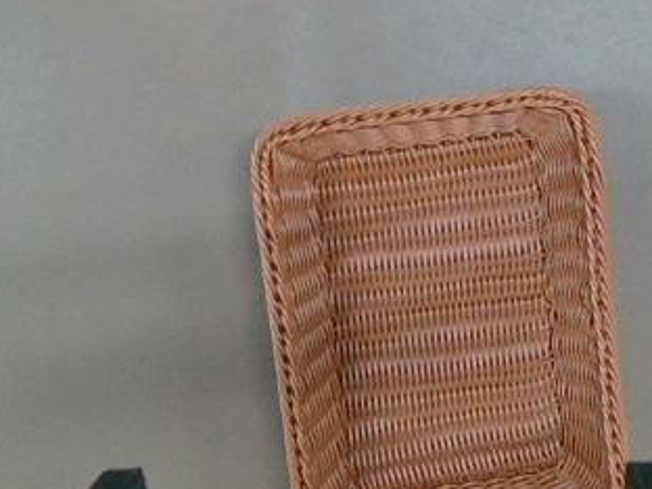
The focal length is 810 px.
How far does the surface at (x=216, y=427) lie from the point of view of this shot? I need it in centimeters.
67.1
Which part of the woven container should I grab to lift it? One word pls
Rim
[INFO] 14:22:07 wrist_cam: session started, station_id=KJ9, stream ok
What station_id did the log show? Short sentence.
The station_id in the log is KJ9.
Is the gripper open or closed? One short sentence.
The gripper is open, with its dark tips far apart.
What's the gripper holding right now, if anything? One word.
Nothing
